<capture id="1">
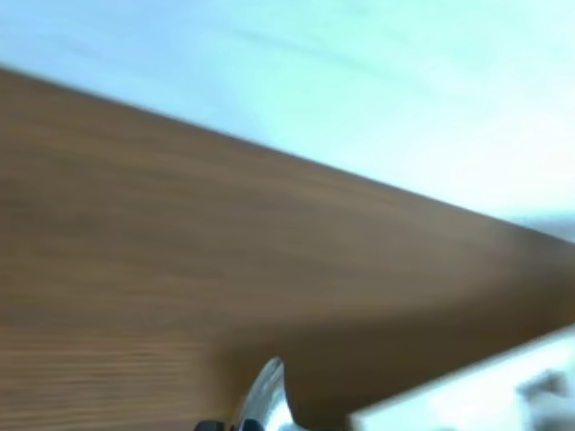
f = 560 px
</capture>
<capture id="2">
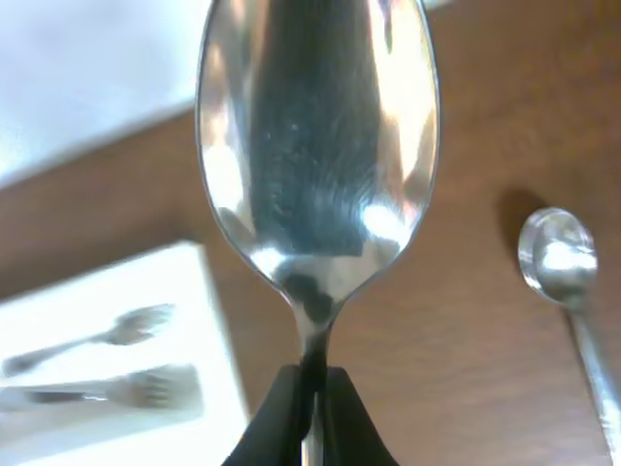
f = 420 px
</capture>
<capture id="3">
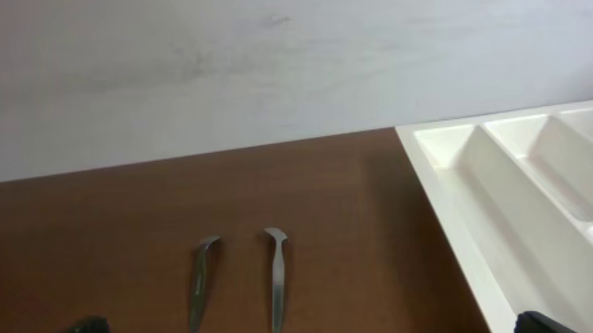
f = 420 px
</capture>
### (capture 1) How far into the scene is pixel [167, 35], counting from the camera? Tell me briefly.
That's 23.3 cm.

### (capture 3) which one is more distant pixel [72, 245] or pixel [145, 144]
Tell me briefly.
I'd go with pixel [145, 144].

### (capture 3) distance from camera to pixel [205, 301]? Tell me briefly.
The depth is 35.4 cm.

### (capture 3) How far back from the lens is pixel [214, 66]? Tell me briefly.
58.8 cm from the camera.

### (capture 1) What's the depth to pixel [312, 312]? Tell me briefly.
Around 32.0 cm.

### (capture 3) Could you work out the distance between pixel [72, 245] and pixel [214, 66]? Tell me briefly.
That's roughly 28.7 cm.

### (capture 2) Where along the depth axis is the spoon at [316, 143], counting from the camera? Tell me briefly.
7.5 cm or so.

